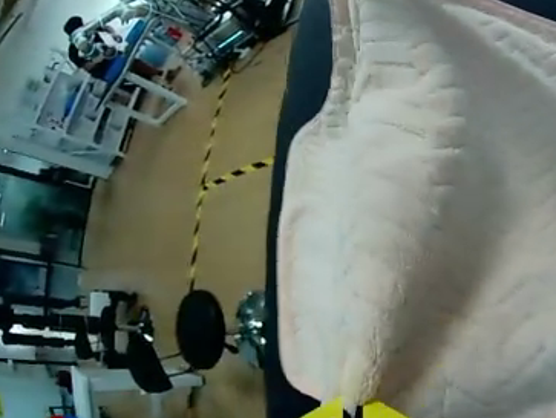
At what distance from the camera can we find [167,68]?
340.4cm

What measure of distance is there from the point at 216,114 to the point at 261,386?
1.742 m

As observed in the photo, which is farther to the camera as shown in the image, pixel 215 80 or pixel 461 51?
pixel 215 80

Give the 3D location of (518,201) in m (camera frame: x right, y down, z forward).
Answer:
(0.121, -0.009, 0.134)

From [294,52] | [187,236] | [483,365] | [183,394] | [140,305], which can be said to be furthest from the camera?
[140,305]

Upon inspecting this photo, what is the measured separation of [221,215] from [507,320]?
1743 millimetres

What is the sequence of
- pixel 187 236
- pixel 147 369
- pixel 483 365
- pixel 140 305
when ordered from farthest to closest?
pixel 140 305, pixel 187 236, pixel 147 369, pixel 483 365

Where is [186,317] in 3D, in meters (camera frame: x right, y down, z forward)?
(-0.369, 0.399, 1.175)

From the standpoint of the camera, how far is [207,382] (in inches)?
60.78

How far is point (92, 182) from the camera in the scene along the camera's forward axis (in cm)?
443.1

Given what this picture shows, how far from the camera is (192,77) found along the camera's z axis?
2.778 m

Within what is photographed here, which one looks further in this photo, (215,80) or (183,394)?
(215,80)

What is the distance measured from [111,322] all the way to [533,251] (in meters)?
2.545

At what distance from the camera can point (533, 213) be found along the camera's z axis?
128 mm

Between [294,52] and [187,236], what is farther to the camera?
[187,236]

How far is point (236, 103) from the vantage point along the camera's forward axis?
205.0cm

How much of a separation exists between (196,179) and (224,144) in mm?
306

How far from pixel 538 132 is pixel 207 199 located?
6.238 feet

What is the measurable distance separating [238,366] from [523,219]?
150.7 centimetres

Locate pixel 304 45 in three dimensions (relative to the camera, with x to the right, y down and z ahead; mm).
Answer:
(30, -283, 507)

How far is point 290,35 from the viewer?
1.908 meters

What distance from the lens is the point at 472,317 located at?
12.2cm

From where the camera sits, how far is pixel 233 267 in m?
1.615
